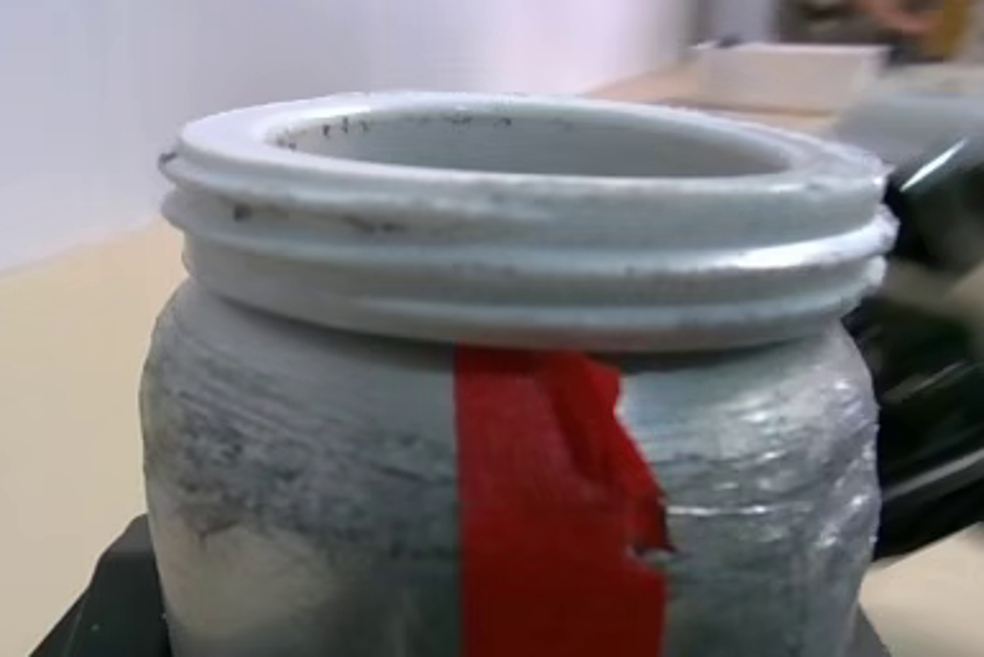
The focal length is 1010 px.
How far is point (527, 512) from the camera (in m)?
0.054
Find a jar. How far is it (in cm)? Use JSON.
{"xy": [389, 244], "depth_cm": 5.3}
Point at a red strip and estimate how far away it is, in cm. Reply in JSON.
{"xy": [561, 497], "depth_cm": 5.4}
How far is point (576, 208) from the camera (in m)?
0.052
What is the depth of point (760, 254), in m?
0.055
